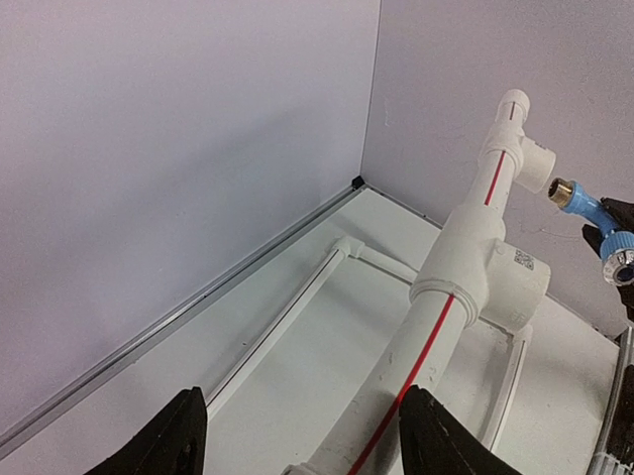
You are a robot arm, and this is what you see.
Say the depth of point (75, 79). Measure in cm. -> 27.0 centimetres
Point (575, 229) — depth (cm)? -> 52.5 centimetres
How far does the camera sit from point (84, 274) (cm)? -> 39.8 centimetres
